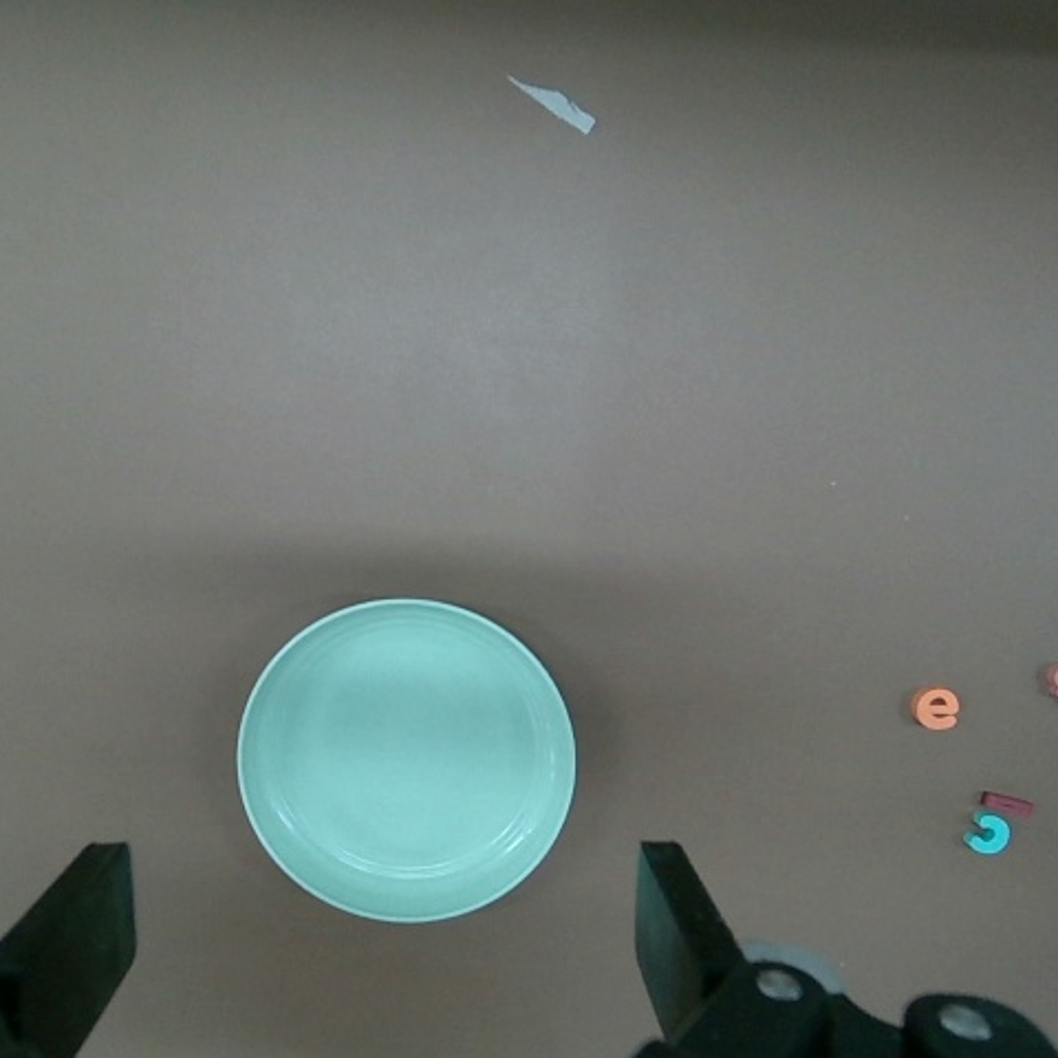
Any idea how wide the green plate is?
Roughly 19.7 cm

Find the depth of the green plate.
Roughly 51.9 cm

